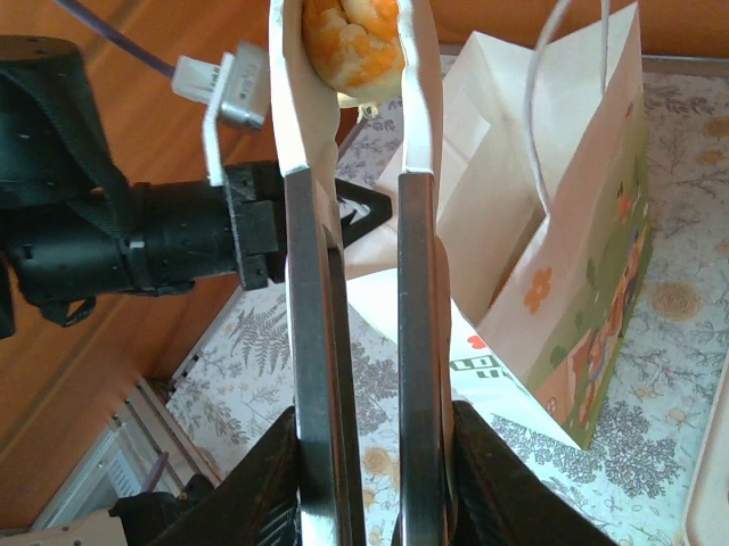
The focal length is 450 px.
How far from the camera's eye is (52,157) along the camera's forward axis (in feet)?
0.637

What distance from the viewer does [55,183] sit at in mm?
200

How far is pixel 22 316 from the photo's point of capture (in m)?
0.556

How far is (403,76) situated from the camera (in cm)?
9.4

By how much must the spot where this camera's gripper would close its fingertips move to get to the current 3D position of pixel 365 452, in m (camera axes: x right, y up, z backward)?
(-0.003, -0.160, -0.389)

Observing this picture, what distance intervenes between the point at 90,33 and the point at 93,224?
406 mm

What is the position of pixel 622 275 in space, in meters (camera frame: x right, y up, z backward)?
(0.209, 0.001, -0.359)

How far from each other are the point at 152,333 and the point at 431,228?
2.318 feet

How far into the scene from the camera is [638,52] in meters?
0.253

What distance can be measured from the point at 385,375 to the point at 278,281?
0.306 metres

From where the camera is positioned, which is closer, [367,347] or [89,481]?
[367,347]

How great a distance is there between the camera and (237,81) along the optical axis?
23.4cm

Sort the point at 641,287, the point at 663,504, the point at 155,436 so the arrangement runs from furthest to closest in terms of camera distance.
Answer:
1. the point at 155,436
2. the point at 641,287
3. the point at 663,504

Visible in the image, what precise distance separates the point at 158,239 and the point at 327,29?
16.3 centimetres

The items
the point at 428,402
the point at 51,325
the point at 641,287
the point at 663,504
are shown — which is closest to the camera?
the point at 428,402

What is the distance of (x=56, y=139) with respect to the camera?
191 mm

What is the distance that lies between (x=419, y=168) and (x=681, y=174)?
0.490 m

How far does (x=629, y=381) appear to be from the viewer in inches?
15.60

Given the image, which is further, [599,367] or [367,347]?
[367,347]

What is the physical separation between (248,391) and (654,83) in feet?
2.078

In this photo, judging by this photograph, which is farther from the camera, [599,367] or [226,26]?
[226,26]

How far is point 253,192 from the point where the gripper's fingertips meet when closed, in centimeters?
15.6

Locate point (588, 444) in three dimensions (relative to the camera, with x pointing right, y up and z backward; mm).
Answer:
(195, -147, -386)

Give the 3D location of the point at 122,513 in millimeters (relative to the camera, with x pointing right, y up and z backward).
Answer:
(-222, -216, -400)

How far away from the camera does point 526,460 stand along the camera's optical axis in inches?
16.03

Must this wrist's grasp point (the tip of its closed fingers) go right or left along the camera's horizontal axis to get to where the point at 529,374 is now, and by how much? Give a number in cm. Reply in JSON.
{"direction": "right", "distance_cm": 9.2}

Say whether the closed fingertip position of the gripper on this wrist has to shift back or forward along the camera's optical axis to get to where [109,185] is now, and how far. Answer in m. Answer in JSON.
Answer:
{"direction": "forward", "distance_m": 0.113}
